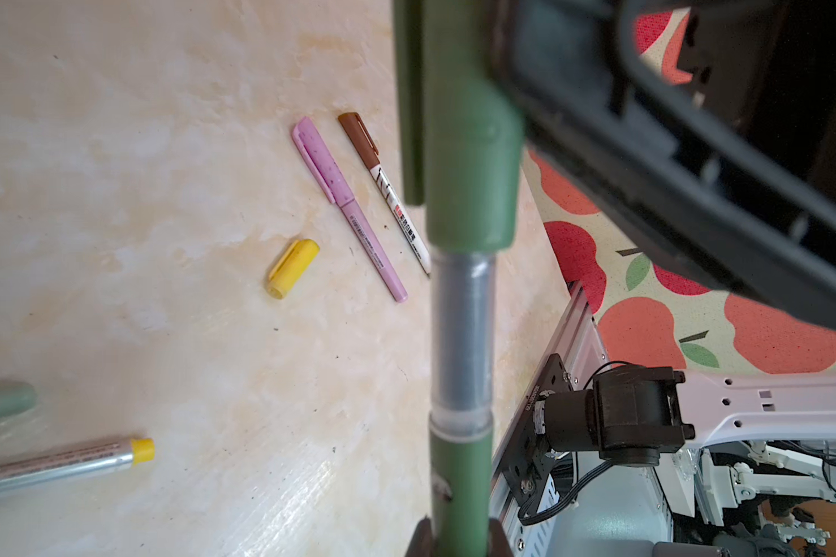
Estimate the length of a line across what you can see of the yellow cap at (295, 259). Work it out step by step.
True size ≈ 4.1 cm
Opposite edges: (270, 294), (310, 239)
Size in pixels = √((310 - 270)² + (294 - 239)²) = 68 px
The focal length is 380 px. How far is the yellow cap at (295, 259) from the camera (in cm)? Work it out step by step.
Distance from the camera = focal length · true size / size in pixels = 380 · 4.1 / 68 = 22.9 cm
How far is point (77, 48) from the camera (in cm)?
17.5
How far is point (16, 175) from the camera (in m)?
0.151
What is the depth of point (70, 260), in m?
0.159
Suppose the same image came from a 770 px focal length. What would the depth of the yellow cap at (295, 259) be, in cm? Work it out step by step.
Distance from the camera = focal length · true size / size in pixels = 770 · 4.1 / 68 = 46.4 cm
